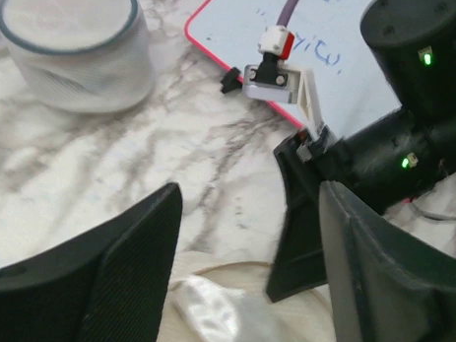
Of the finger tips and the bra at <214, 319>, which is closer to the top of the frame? The finger tips
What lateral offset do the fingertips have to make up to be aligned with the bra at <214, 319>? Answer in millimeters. Left by 36 millimetres
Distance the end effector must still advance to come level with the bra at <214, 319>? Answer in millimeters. About 22 millimetres
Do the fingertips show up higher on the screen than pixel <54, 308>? Yes
